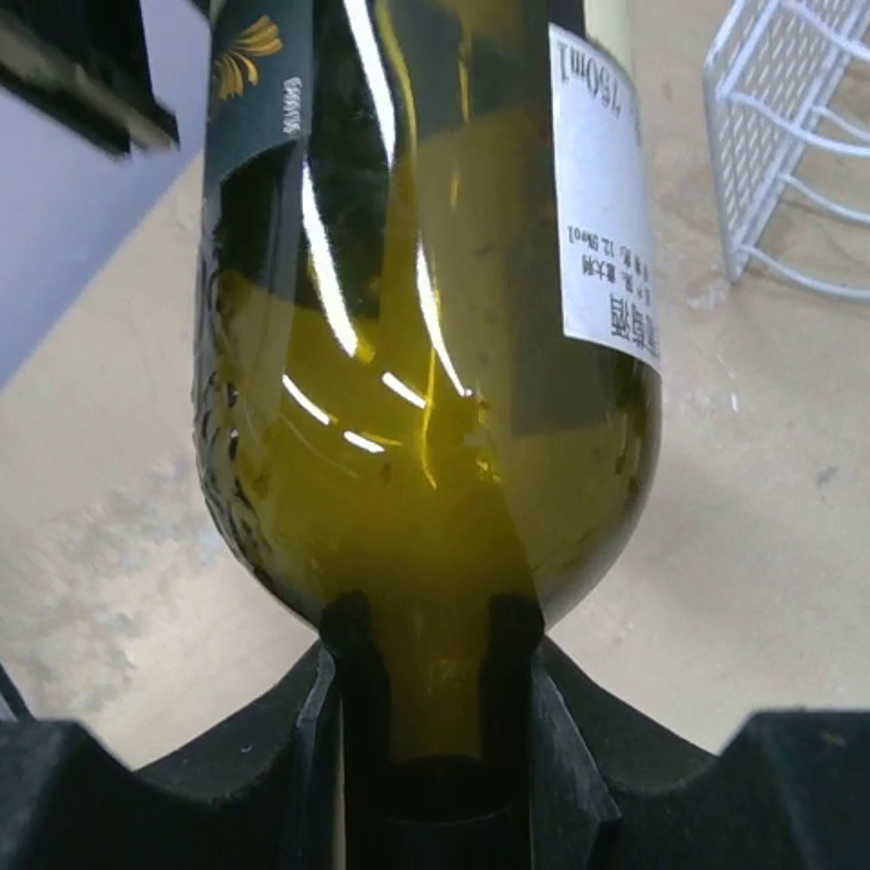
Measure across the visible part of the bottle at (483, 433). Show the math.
Actual size: about 6.6 cm
Endpoints: (196, 433), (658, 433)
Size in pixels = 658 - 196 = 462 px
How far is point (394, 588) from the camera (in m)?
0.10
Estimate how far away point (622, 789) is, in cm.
6.2
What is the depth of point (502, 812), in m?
0.10
